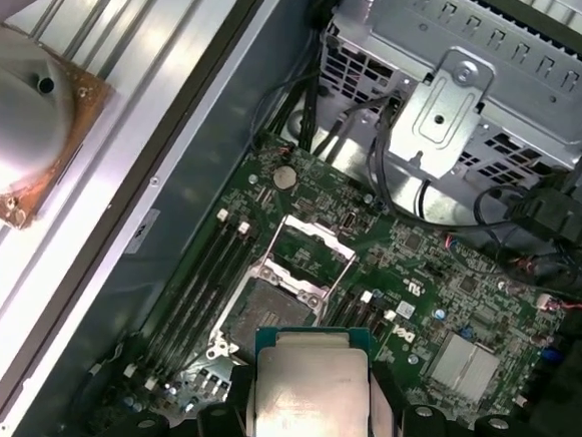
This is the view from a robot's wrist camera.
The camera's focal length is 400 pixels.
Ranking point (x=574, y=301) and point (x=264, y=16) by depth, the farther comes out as point (x=574, y=301).
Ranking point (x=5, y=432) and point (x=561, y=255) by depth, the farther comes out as point (x=561, y=255).
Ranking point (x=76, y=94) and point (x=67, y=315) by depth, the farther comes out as point (x=76, y=94).
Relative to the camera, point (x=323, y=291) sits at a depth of 0.328 m.
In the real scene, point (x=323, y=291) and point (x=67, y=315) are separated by 0.194 m, point to point.
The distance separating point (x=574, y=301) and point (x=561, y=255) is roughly 0.076 m.
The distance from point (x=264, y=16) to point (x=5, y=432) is 0.239 m.
